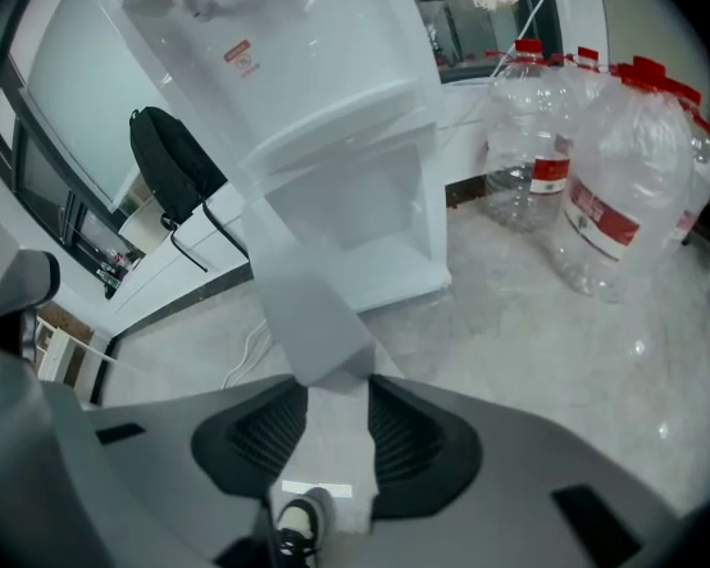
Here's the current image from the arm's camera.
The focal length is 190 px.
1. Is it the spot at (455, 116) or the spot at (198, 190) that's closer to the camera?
the spot at (455, 116)
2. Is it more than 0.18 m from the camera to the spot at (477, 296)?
yes
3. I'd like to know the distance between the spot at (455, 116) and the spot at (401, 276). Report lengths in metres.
approx. 0.502 m
